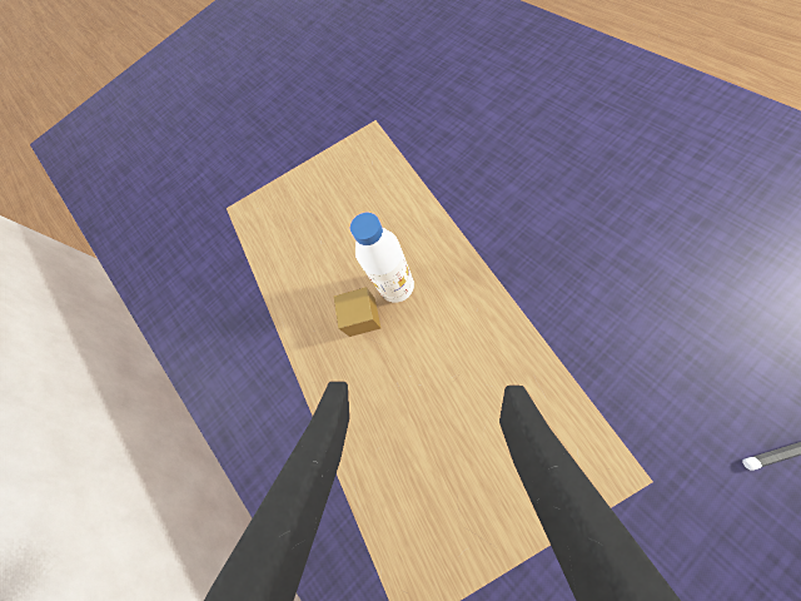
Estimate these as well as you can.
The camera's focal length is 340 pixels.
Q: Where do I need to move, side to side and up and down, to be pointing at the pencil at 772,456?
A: 0.349 meters to the right; 0.178 meters down
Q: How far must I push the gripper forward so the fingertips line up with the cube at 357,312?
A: about 0.272 meters
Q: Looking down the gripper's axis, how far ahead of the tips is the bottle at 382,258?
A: about 0.235 meters
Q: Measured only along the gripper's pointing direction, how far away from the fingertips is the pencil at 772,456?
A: about 0.137 meters
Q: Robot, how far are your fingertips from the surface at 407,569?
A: about 0.331 meters
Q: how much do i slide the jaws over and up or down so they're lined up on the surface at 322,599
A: 0.096 meters to the left; 0.350 meters down
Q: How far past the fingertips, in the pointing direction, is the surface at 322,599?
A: about 0.096 meters
